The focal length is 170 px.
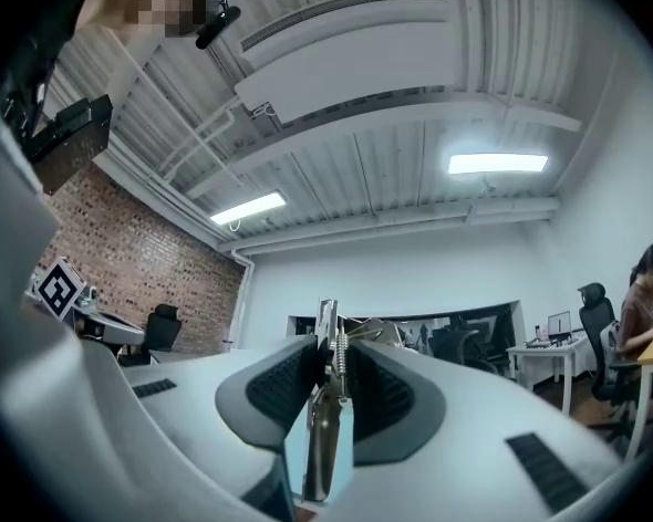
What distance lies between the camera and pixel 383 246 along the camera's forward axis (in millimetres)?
2447

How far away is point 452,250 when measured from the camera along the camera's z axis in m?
2.015

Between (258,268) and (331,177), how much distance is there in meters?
2.187

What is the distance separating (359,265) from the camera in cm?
247.8

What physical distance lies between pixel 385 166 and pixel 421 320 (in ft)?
6.739

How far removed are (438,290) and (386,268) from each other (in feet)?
2.567

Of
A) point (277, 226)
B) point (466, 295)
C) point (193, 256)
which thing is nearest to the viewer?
point (466, 295)

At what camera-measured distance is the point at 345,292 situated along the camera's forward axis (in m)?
2.407

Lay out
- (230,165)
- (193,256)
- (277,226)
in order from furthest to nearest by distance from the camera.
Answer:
(277,226) > (193,256) > (230,165)

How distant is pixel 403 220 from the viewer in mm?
1759

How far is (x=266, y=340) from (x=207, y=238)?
74.72 inches

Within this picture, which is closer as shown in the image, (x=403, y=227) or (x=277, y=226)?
(x=403, y=227)

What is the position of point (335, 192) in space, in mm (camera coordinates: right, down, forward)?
(120, -916, 2126)

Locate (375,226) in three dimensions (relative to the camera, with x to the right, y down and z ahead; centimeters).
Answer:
(58.1, -41.1, 188.4)

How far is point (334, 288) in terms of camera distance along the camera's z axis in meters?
2.488

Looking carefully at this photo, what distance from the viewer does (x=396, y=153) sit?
1.488 m

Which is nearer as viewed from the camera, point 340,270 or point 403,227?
point 403,227

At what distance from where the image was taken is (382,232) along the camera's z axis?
201.3 centimetres

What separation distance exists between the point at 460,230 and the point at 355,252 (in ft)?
5.513

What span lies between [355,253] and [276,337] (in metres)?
1.808

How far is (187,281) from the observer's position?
214.5 centimetres

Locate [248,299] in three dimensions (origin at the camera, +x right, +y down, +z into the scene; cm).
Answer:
(-141.8, 70.1, 288.2)
